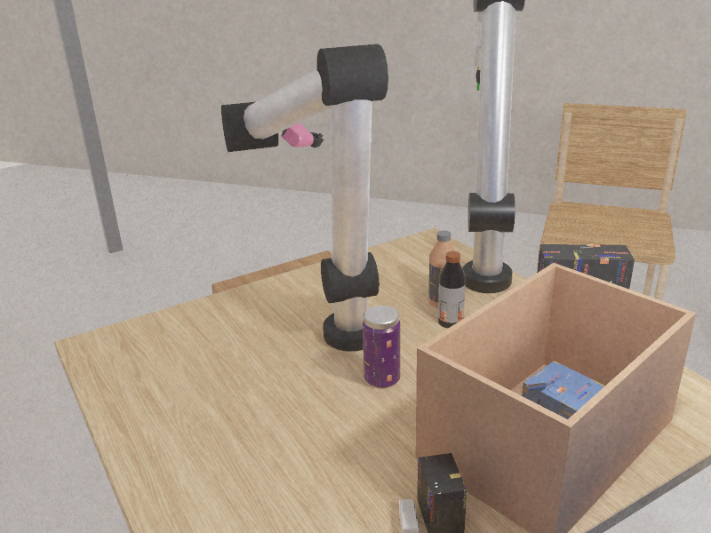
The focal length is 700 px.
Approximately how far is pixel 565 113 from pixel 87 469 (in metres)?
2.050

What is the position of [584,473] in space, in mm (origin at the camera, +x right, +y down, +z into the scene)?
(322, 292, 978)

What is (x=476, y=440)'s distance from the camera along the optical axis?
1.025 m

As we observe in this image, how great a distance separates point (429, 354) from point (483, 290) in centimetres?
62.0

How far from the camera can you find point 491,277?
162.2 centimetres

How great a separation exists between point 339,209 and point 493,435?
50.7 cm

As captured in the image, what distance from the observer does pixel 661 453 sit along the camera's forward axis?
1.145 meters

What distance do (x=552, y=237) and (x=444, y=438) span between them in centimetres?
153.9

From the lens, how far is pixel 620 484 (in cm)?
108.8

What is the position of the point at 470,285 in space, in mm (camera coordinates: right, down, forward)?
(271, 45, 1636)

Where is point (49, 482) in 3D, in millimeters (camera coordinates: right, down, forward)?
(-931, 658, 2114)

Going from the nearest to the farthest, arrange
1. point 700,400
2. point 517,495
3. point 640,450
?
1. point 517,495
2. point 640,450
3. point 700,400

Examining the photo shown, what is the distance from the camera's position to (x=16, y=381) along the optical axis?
101.52 inches

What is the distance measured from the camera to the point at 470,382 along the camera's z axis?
99.1cm

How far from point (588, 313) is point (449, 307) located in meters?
0.315

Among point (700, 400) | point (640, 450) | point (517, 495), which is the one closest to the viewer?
point (517, 495)

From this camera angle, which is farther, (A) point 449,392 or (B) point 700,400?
(B) point 700,400

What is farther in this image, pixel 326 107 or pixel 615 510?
pixel 326 107

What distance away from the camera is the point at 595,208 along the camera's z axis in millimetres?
2683

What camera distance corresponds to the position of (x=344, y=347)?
142.7 cm

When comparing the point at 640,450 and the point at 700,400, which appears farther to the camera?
the point at 700,400

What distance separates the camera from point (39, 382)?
2.569 m

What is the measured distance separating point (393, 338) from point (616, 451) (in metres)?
0.421
